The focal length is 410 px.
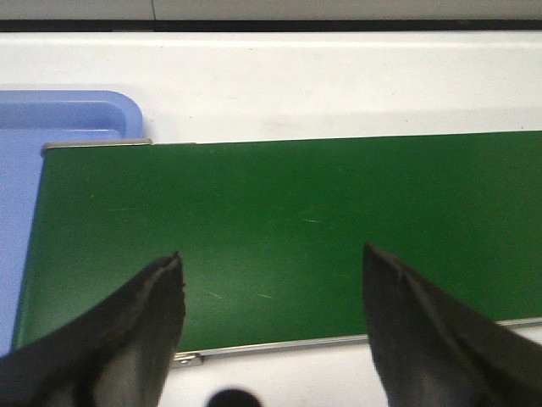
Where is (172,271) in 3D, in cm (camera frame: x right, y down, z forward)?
(-2.5, 2.2, 10.6)

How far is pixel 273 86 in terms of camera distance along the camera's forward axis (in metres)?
0.430

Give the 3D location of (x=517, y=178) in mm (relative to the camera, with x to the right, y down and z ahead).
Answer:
(194, -5, 331)

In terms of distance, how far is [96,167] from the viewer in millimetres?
304

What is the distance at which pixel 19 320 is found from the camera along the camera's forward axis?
0.257 metres

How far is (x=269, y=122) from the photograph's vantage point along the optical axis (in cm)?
41.0

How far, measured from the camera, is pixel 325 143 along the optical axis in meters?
0.331

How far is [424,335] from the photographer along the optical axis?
0.273ft

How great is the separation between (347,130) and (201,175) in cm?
17.1

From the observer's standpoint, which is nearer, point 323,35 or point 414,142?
point 414,142

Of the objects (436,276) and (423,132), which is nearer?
(436,276)

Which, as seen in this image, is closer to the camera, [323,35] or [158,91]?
[158,91]

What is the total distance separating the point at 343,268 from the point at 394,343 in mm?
193

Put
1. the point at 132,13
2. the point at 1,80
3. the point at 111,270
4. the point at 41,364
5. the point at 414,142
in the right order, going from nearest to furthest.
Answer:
the point at 41,364
the point at 111,270
the point at 414,142
the point at 1,80
the point at 132,13

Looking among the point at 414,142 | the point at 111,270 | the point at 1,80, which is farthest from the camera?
the point at 1,80

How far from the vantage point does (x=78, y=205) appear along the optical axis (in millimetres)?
292

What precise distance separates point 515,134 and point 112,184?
12.71 inches

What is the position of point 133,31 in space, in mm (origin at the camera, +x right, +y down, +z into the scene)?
(-150, -166, 454)

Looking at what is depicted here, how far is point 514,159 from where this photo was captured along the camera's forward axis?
33.8cm

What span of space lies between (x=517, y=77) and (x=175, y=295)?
1.579 feet

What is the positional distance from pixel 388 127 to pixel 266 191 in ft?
0.573

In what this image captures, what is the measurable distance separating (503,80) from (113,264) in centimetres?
43.2

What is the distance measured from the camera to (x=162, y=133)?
1.298ft
